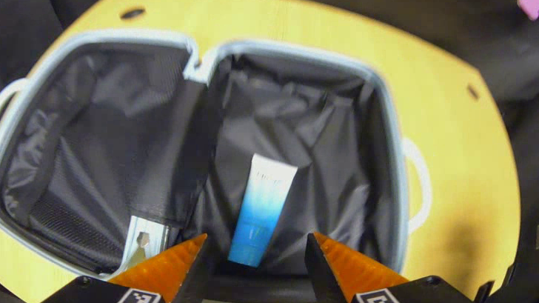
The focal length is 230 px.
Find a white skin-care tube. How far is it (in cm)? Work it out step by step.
Location: (272, 174)
Edge pixels: (241, 206), (278, 218)
Size in the image = √((278 − 241)² + (218 − 206)²) = 39 px
Real size ≈ 4.1 cm
Depth = focal length × real size / size in the image = 230 × 4.1 / 39 = 24.2 cm
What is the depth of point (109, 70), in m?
0.24
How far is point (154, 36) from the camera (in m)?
0.24
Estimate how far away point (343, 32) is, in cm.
41.1
